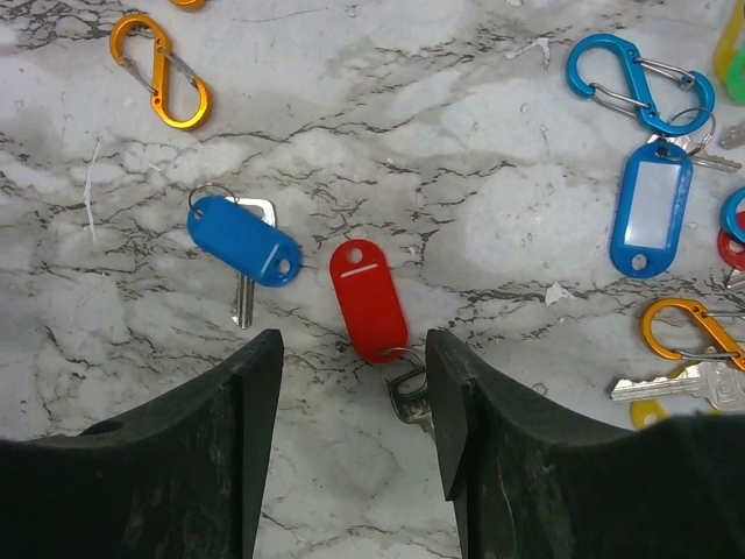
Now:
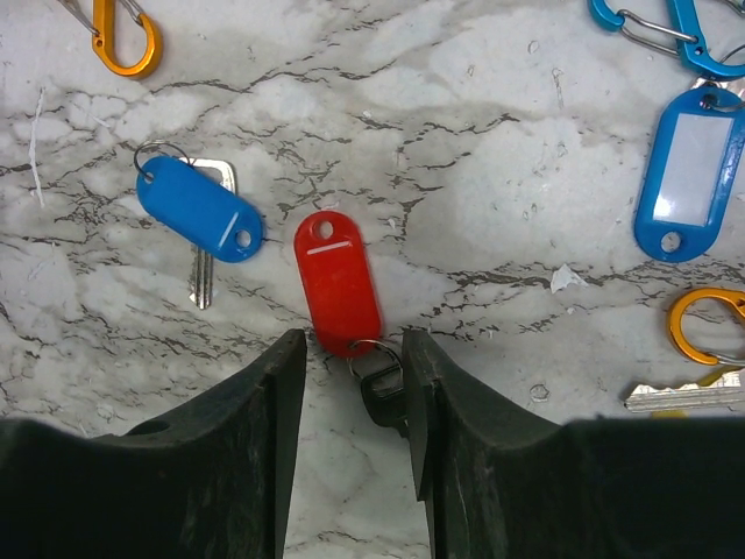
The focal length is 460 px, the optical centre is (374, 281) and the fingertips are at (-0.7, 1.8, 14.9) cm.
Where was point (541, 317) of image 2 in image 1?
[539, 326]
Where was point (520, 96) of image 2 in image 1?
[516, 146]
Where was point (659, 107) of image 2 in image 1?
[624, 156]
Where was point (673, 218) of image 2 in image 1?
[640, 243]
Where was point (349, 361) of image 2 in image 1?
[379, 368]
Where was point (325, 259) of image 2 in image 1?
[356, 280]
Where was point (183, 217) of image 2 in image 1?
[228, 247]
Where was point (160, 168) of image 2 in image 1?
[209, 206]
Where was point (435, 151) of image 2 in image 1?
[448, 191]
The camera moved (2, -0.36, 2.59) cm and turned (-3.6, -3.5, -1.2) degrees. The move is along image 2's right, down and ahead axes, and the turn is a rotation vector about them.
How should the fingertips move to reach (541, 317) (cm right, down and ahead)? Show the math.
Same point in image 1: (539, 326)
Lens distortion: small
With the camera's turn undone = (539, 326) rotated by (3.6, 3.5, 1.2) degrees = (570, 301)
Disparity in x = 570 - 541 = 29 px
Pixels from centre = 570 - 374 = 196 px
Depth = (focal length * move right - pixels from centre * move ahead) / disparity = (460 * 2 - 196 * 2.59) / 29 = (920 - 507.64) / 29 = 412.36 / 29 = 14.2 cm
Right of the camera = (x - centre x) * depth / focal length = (541 - 374) * 14.2 / 460 = 5.2 cm
Down from the camera = (y - centre y) * depth / focal length = (317 - 281) * 14.2 / 460 = 1.1 cm
Offset = (right, down, depth) - fingertips = (5.2, 1.1, 14.2) - (-0.7, 1.8, 14.9) = (5.9, -0.7, -0.7) cm
Between the fingers? no
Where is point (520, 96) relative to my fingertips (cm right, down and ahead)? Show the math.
Same point in image 1: (516, 146)
Lens distortion: small
With the camera's turn undone = (516, 146) rotated by (3.6, 3.5, 1.2) degrees = (554, 114)
Disparity in x = 554 - 520 = 34 px
Pixels from centre = 554 - 374 = 180 px
Depth = (focal length * move right - pixels from centre * move ahead) / disparity = (460 * 2 - 180 * 2.59) / 34 = (920 - 466.2) / 34 = 453.8 / 34 = 13.3 cm
Right of the camera = (x - centre x) * depth / focal length = (520 - 374) * 13.3 / 460 = 4.2 cm
Down from the camera = (y - centre y) * depth / focal length = (96 - 281) * 13.3 / 460 = -5.3 cm
Offset = (right, down, depth) - fingertips = (4.2, -5.3, 13.3) - (-0.7, 1.8, 14.9) = (4.9, -7.1, -1.6) cm
Between the fingers? no
